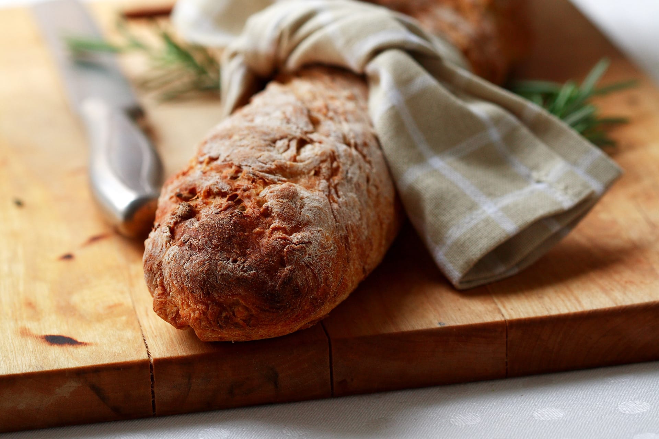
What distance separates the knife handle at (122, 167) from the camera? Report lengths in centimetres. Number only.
55.5
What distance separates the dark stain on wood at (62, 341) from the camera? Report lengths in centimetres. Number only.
47.1
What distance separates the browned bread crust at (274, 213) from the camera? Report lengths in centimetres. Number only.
45.9
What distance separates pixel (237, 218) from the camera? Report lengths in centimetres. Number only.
45.3
